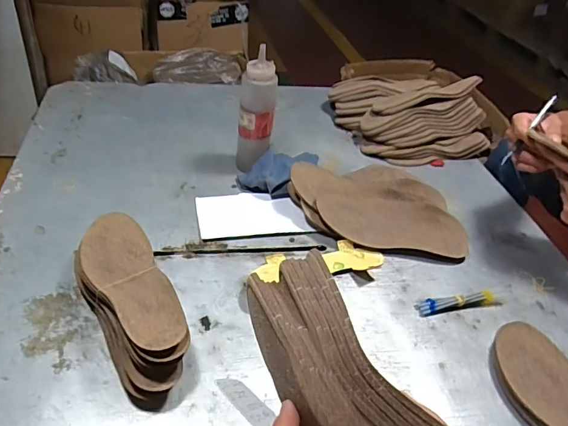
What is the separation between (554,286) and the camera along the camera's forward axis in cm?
69.5

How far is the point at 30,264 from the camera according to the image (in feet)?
1.905

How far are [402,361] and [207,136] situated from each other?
1.804ft

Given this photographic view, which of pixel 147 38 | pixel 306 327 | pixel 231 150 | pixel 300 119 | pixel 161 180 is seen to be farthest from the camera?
pixel 147 38

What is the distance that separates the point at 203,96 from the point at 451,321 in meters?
0.700

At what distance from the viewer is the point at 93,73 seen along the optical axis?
1.219 metres

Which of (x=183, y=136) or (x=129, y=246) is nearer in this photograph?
(x=129, y=246)

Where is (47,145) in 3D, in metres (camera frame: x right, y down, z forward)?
(-0.432, -0.124, 0.782)

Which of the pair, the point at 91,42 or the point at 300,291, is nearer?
the point at 300,291

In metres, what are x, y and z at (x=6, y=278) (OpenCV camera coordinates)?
(-0.363, 0.085, 0.559)

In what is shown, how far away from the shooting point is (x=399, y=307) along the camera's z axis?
24.28 inches

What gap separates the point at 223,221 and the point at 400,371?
33.2 centimetres

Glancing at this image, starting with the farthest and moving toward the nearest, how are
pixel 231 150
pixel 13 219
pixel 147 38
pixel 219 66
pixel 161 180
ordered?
pixel 147 38 > pixel 219 66 > pixel 231 150 > pixel 161 180 > pixel 13 219

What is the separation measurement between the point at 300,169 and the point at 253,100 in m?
0.134

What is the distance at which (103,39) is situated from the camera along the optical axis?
1.558 metres

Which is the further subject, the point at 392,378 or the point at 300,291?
the point at 392,378

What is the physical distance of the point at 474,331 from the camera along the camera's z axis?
0.608 meters

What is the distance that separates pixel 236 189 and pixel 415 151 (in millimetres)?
378

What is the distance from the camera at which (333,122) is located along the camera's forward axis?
3.193ft

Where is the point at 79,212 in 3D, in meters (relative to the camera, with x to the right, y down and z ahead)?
(-0.317, -0.002, 0.667)

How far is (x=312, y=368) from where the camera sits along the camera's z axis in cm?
27.4

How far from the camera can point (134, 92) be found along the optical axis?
3.198 ft

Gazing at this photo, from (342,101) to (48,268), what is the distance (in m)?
0.667
